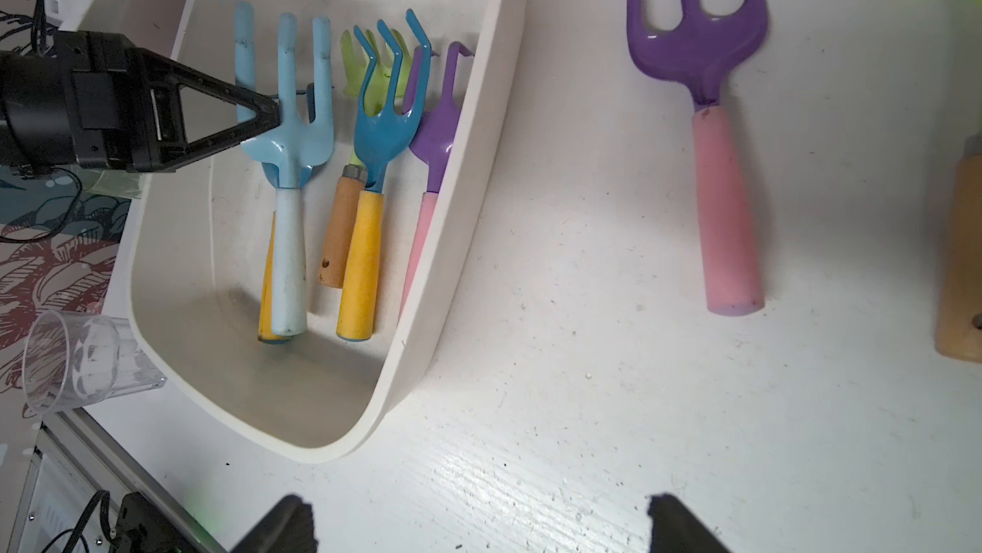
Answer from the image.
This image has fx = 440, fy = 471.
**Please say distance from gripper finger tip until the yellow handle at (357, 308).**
Close to 22.8cm.

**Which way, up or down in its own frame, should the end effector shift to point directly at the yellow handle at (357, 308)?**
Move down.

